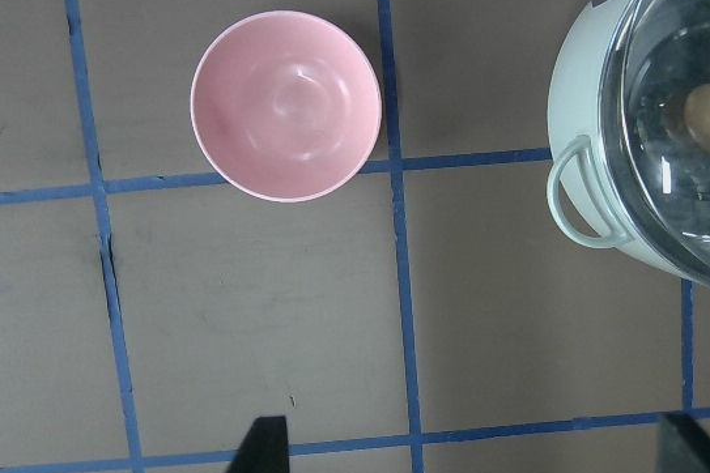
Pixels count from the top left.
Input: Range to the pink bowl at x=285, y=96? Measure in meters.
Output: Roughly 0.470 meters.
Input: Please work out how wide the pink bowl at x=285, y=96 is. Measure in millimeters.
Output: Around 133 millimeters, I'd say.
